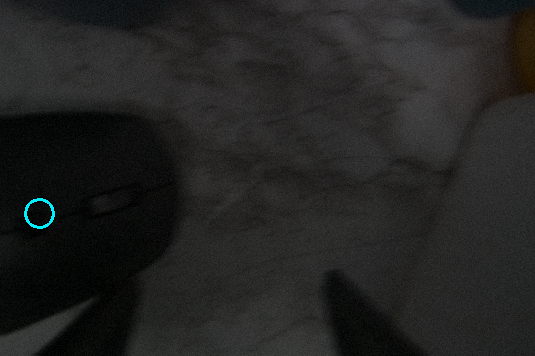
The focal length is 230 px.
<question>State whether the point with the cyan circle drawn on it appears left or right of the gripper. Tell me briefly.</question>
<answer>Left, no doubt.</answer>
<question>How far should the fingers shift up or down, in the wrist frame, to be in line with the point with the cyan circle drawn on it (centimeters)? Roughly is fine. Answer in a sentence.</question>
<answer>Offset is 4cm up.</answer>
